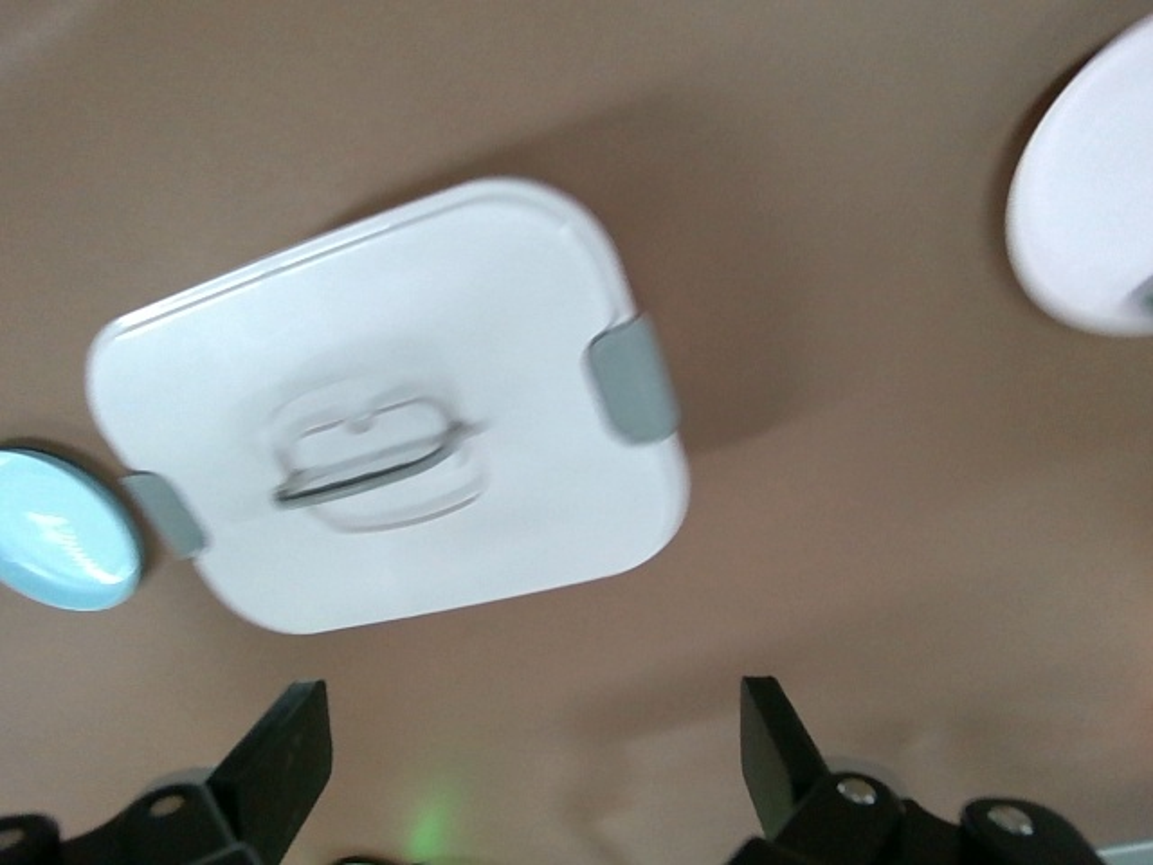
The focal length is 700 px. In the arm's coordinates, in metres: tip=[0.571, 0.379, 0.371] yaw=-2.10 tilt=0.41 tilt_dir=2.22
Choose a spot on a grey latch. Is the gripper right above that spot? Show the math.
Grey latch: at (626, 361)
Going straight down, the gripper lands at: (623, 354)
Gap right in the picture ≈ 0.002 m
Gap up in the picture ≈ -0.003 m
Picture right, in the arm's axes = (cos(yaw), sin(yaw)) = (cos(-2.10), sin(-2.10)) = (-0.505, -0.863)
Picture up, in the arm's axes = (-sin(yaw), cos(yaw)) = (0.863, -0.505)
Move = gap right × picture right + gap up × picture up = 0.002 × (-0.505, -0.863) + (-0.003) × (0.863, -0.505) = (-0.004, 0.000) m
Goal = tip + move = (0.571, 0.379) + (-0.004, 0.000) = (0.567, 0.379) m
Distance to move = √((-0.004)² + 0.000²) = 0.004 m
Lined up (within 0.02 m)? 0.004 < 0.02, so yes
